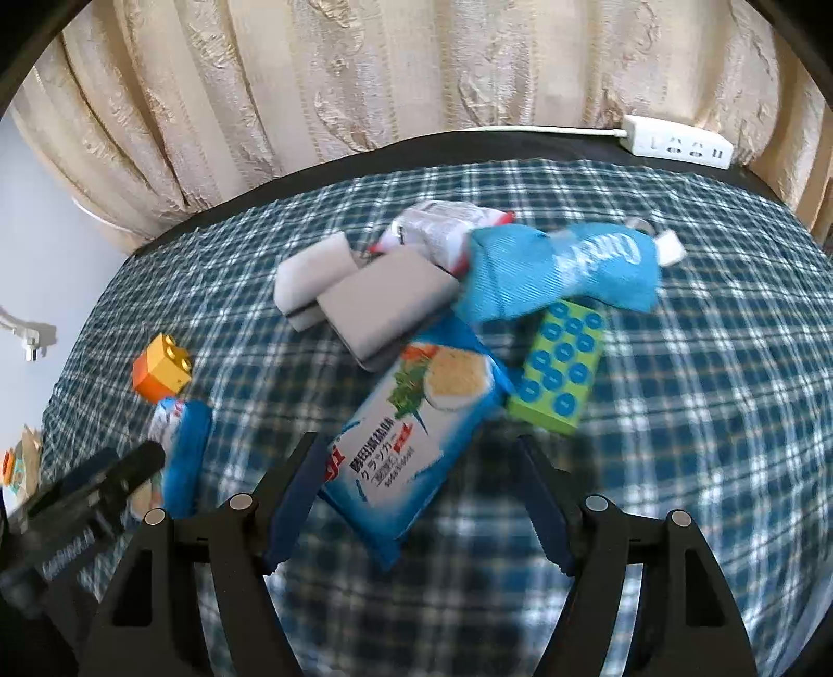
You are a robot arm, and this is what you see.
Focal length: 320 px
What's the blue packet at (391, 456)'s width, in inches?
That'd be about 1.6in.
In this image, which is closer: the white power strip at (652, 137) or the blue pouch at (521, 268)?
Pretty sure it's the blue pouch.
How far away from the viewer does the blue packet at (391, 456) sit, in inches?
Depth: 4.3in.
